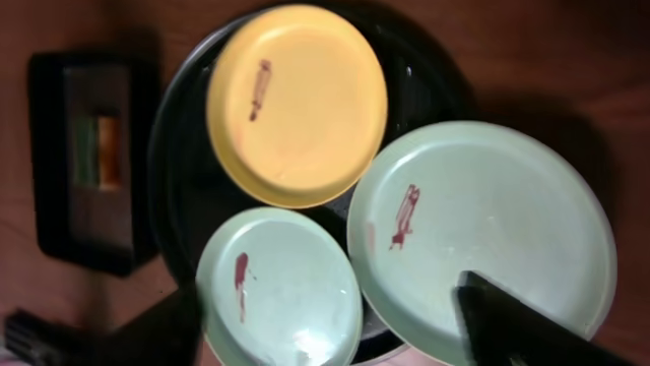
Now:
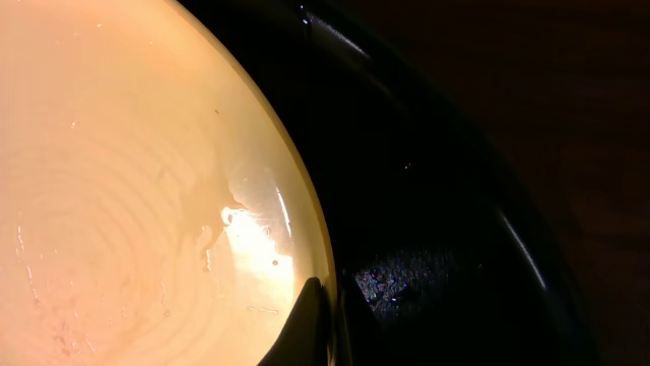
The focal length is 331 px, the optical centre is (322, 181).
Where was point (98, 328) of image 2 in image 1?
[302, 148]
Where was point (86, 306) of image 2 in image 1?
[300, 139]
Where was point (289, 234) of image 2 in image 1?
[374, 101]
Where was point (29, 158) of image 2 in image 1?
[291, 87]
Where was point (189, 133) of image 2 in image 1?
[344, 74]
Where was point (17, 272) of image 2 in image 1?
[278, 128]
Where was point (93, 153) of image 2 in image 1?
[312, 83]
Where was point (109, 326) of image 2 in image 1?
[306, 146]
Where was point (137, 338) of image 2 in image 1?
[316, 150]
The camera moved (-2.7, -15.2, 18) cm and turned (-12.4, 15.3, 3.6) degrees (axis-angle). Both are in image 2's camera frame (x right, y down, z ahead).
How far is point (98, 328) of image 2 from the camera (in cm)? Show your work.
In image 1: (302, 148)
Lens distortion: small
Without the rotation = (302, 148) rotated by (12.4, -15.3, -3.6) degrees = (201, 73)
Disparity in y = 73 - 328 = -255 px
Pixels from centre = 73 - 181 = -108 px
Depth = (focal length × move down - pixels from centre × move ahead) / disparity = (331 × (-15.2) - (-108) × 18) / (-255) = (-5031.2 - (-1944)) / (-255) = -3087.2 / (-255) = 12.1 cm
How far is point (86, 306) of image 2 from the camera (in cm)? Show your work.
In image 1: (300, 139)
Lens distortion: small
Without the rotation = (300, 139) rotated by (12.4, -15.3, -3.6) degrees = (198, 62)
Disparity in y = 62 - 306 = -244 px
Pixels from centre = 62 - 181 = -119 px
Depth = (focal length × move down - pixels from centre × move ahead) / disparity = (331 × (-15.2) - (-119) × 18) / (-244) = (-5031.2 - (-2142)) / (-244) = -2889.2 / (-244) = 11.8 cm
